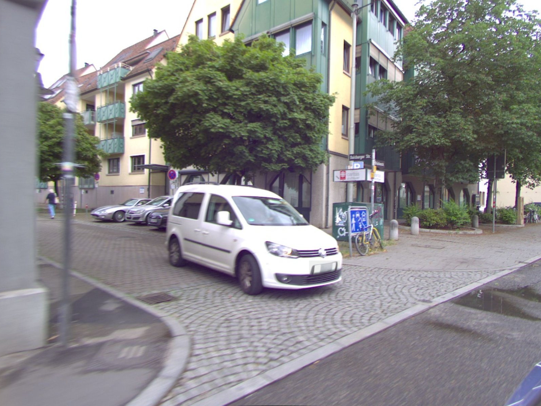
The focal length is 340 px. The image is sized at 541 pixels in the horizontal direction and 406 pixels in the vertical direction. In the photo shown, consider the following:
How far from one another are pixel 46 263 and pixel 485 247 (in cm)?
1194

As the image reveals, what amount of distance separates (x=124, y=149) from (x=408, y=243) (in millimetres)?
23587

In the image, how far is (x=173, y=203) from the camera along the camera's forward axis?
7758 mm

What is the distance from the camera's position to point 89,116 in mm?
30011

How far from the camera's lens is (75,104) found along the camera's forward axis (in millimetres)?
3187

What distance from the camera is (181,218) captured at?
7268 mm

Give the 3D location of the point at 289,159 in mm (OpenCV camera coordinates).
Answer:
(685, -1512, 12062)

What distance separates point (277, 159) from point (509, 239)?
31.2 feet

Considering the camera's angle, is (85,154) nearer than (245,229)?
No

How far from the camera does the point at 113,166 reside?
30375mm

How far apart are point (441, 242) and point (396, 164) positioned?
9.58 meters

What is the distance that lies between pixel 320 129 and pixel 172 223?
22.1 ft

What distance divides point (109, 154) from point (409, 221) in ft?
80.5

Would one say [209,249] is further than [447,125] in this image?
No

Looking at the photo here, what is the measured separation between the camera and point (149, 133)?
12534mm

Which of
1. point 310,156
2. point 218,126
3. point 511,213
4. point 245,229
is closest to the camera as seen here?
point 245,229

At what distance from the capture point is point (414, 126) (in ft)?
54.3

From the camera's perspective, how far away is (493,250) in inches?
401

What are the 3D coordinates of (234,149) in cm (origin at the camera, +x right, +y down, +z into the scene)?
(-115, -169, 1092)

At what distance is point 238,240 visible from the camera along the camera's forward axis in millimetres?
5552

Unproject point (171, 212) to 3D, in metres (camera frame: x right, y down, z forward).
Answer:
(-2.25, 0.21, 7.69)

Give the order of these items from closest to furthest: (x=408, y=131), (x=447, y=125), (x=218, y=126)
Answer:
(x=218, y=126) < (x=447, y=125) < (x=408, y=131)
